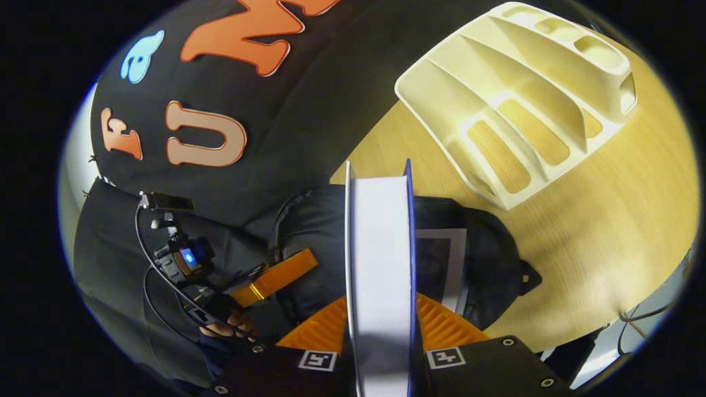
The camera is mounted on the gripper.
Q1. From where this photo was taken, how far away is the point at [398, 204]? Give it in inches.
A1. around 4.8in

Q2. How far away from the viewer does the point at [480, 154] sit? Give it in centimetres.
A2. around 33.8cm

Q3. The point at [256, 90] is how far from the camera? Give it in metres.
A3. around 0.467m

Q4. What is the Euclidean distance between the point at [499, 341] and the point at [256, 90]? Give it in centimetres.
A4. around 65.2cm

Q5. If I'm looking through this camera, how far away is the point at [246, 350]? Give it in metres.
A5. around 0.061m

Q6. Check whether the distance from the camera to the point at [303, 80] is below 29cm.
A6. nope

